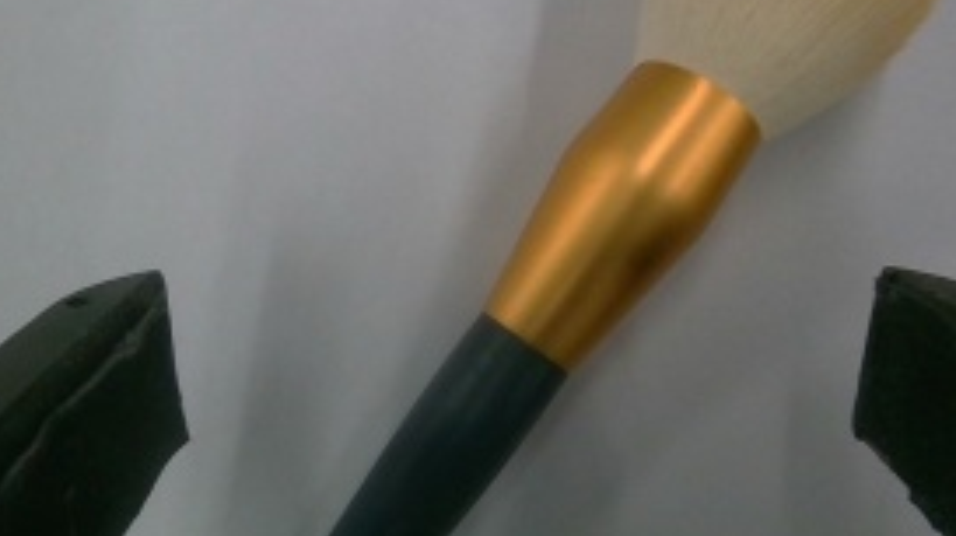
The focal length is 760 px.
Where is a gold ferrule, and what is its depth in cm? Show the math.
Location: (656, 155)
Edge pixels: (528, 343), (710, 81)
Size in pixels = √((710 - 528)² + (343 - 81)²) = 319 px
Real size ≈ 4.6 cm
Distance from the camera = focal length × real size / size in pixels = 760 × 4.6 / 319 = 11.0 cm
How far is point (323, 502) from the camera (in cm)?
13.0
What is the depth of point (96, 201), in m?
0.131
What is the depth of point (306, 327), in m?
0.132
